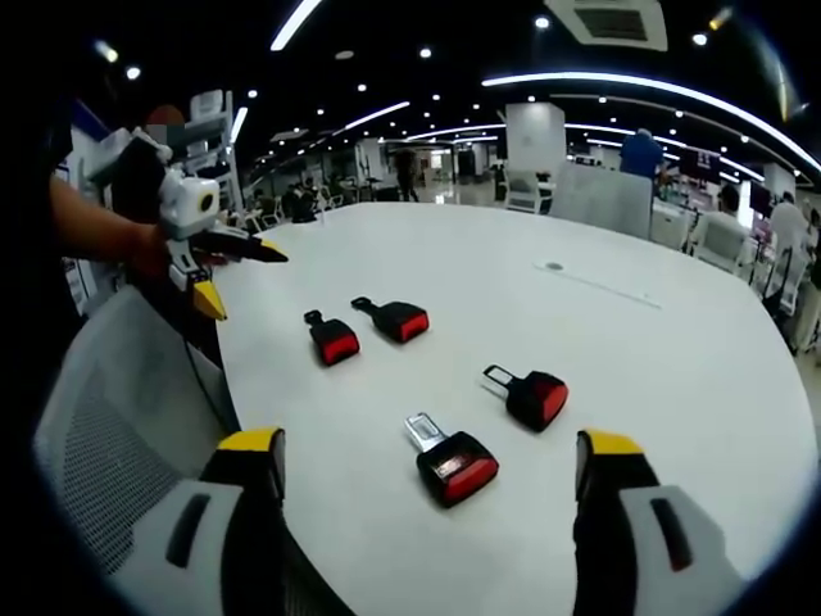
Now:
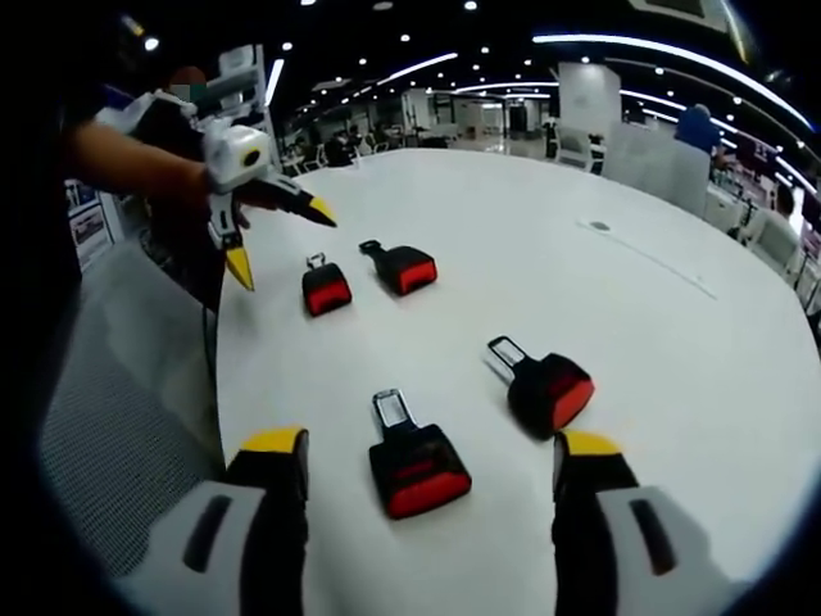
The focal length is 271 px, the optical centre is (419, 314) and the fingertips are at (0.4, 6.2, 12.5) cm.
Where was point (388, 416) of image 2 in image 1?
[420, 432]
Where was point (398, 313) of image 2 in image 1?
[401, 358]
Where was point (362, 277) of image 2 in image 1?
[363, 330]
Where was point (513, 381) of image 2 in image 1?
[508, 396]
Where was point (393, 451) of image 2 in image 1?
[435, 455]
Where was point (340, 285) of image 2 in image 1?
[349, 337]
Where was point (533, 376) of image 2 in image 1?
[522, 391]
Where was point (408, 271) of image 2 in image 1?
[408, 323]
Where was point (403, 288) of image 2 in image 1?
[403, 337]
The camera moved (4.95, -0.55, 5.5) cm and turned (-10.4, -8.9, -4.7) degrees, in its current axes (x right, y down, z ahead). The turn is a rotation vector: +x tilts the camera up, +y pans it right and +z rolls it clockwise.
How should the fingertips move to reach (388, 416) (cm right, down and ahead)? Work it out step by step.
Match in image 1: (420, 432)
Lens distortion: small
Without the rotation = (420, 432) rotated by (10.4, 8.9, 4.7) degrees = (454, 379)
Shift in x = 454 - 388 = 66 px
Pixels from centre = 454 - 419 = 35 px
Depth = (focal length * move right - pixels from centre * move ahead) / shift = (271 * 4.95 - 35 * 5.5) / 66 = (1341.45 - 192.5) / 66 = 1148.95 / 66 = 17.4 cm
Right of the camera ≈ -2.1 cm
Down from the camera ≈ 6.9 cm
From the fingertips = (right, down, depth) - fingertips = (-2.1, 6.9, 17.4) - (0.4, 6.2, 12.5) = (-2.5, 0.7, 4.9) cm
Is that point where the fingertips would close? no
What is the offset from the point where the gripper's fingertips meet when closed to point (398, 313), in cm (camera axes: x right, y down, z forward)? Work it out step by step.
Match in image 1: (401, 358)
Lens distortion: small
Without the rotation = (401, 358) rotated by (10.4, 8.9, 4.7) degrees = (442, 309)
Shift in x = 442 - 398 = 44 px
Pixels from centre = 442 - 419 = 23 px
Depth = (focal length * move right - pixels from centre * move ahead) / shift = (271 * 4.95 - 23 * 5.5) / 44 = (1341.45 - 126.5) / 44 = 1214.95 / 44 = 27.6 cm
Right of the camera = (x - centre x) * depth / focal length = (398 - 419) * 27.6 / 271 = -2.1 cm
Down from the camera = (y - centre y) * depth / focal length = (313 - 314) * 27.6 / 271 = -0.1 cm
From the fingertips = (right, down, depth) - fingertips = (-2.1, -0.1, 27.6) - (0.4, 6.2, 12.5) = (-2.5, -6.3, 15.1) cm
Is that point where the fingertips would close? no
